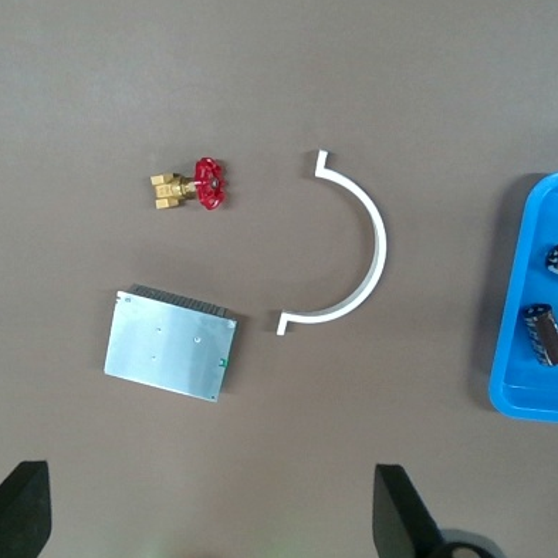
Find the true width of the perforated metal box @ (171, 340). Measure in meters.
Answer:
0.130 meters
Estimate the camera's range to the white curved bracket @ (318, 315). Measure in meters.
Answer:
0.586 meters
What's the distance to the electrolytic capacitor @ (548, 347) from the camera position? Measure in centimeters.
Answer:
56.8 centimeters
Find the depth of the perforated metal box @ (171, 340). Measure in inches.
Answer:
23.2 inches
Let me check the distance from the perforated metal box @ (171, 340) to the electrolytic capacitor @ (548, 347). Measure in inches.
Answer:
15.6 inches
